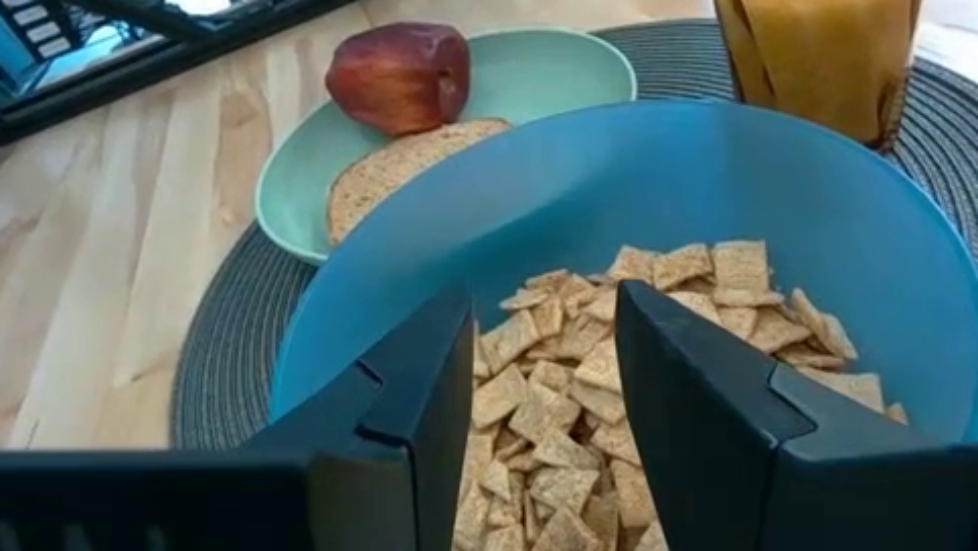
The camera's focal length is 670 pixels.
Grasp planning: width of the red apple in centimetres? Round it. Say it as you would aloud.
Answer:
eight centimetres
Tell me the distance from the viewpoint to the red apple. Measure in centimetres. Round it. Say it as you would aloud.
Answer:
thirty-four centimetres
